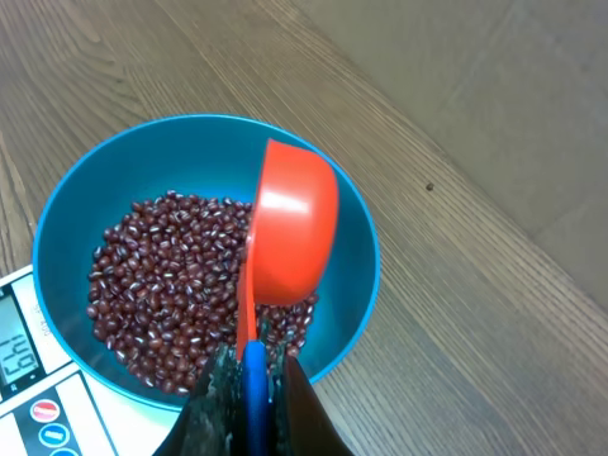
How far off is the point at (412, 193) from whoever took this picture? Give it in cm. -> about 40.0 centimetres
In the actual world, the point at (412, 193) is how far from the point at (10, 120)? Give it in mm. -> about 370 millimetres
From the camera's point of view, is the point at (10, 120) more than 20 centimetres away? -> yes
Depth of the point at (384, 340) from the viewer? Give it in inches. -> about 12.2 inches
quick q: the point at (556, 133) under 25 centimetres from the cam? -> no
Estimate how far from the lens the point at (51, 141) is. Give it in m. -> about 0.335 metres
